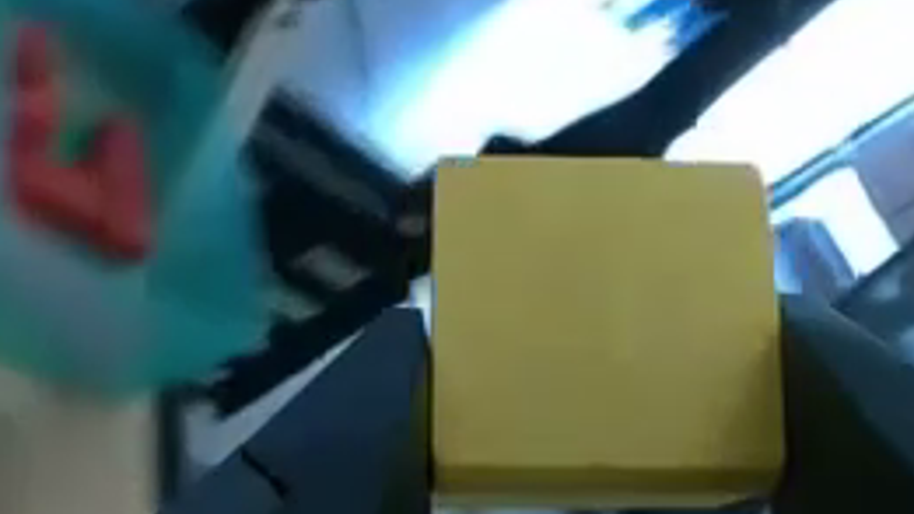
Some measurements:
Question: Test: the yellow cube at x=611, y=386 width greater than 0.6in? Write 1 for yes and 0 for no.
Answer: 1

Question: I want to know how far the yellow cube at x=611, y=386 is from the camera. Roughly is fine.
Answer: 4in, roughly.

